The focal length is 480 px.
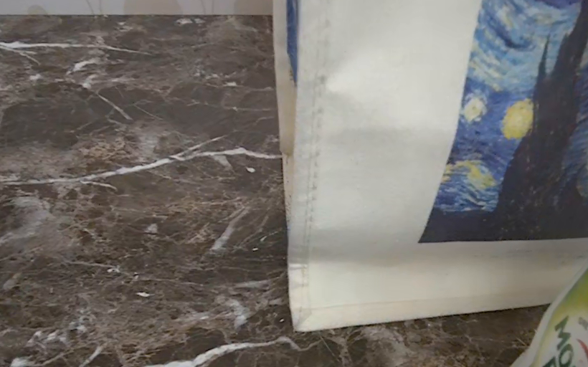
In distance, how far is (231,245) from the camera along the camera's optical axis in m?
0.33

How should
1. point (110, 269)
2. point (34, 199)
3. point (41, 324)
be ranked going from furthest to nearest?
point (34, 199), point (110, 269), point (41, 324)

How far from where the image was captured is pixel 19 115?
419 millimetres

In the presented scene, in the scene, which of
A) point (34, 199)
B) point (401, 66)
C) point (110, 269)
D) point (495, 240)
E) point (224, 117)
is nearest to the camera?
point (401, 66)

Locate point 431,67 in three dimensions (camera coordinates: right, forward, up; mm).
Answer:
(50, 174, 38)

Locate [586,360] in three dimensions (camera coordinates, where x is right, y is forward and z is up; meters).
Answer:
(0.095, 0.138, -0.053)

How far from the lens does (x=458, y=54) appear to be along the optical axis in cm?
17.4

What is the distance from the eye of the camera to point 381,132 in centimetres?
18.7

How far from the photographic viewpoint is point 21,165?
0.38 m

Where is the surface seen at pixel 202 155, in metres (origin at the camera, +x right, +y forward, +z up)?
(-0.066, 0.387, 0.016)

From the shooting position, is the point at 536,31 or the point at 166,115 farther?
the point at 166,115

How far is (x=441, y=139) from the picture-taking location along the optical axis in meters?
0.19

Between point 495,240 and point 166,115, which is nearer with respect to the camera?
point 495,240

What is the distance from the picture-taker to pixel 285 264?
1.031 ft

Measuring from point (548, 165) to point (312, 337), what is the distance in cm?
15.6

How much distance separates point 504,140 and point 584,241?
0.10 metres

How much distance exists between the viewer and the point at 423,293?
0.909 ft

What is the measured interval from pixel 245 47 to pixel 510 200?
0.34m

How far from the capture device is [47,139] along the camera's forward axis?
39.9 centimetres

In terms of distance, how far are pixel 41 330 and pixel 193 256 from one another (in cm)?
9.2

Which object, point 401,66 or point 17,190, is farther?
point 17,190

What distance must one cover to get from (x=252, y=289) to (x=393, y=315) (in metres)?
0.09

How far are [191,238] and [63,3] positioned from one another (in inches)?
13.63
